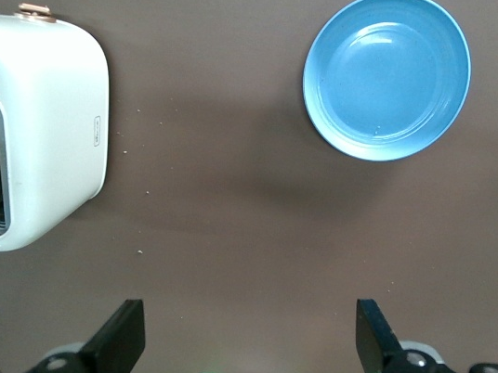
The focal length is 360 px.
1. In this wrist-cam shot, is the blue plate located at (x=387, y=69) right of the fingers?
Yes
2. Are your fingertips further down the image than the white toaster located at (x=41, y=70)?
Yes
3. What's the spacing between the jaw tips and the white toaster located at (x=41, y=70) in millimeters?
297
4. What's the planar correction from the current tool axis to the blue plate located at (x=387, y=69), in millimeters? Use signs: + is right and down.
[149, -163]
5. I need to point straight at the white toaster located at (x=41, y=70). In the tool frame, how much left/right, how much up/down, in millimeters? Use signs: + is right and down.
[-200, -139]
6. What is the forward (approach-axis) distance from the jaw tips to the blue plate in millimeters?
292
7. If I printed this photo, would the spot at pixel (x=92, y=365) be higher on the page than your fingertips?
No
